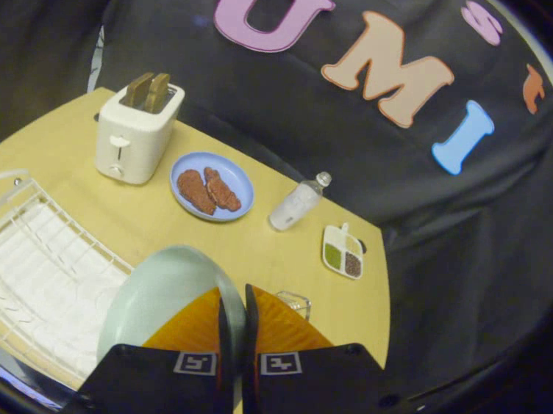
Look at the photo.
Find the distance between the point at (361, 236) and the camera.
0.750 meters
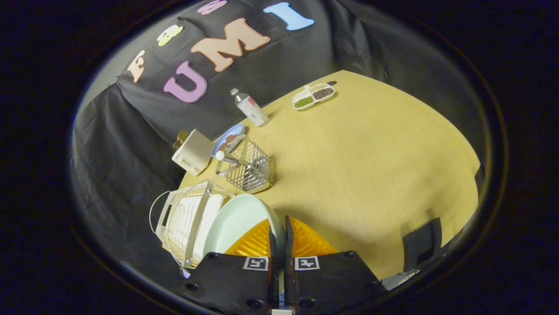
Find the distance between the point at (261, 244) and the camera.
0.090 meters
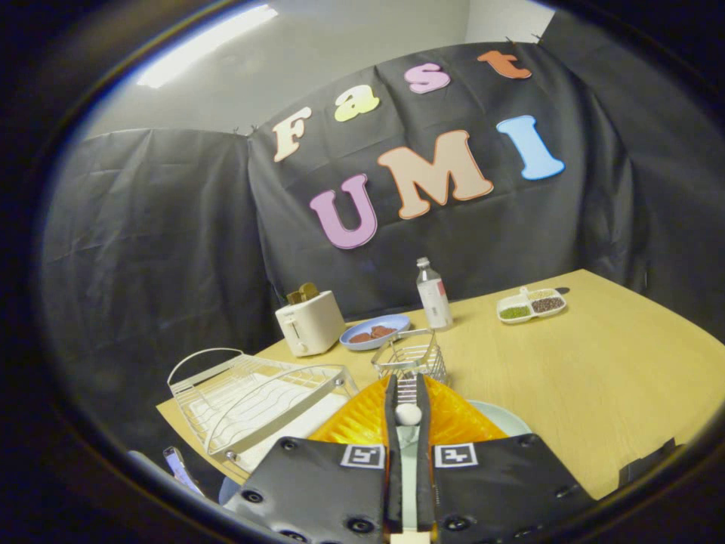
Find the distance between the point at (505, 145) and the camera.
0.649 meters
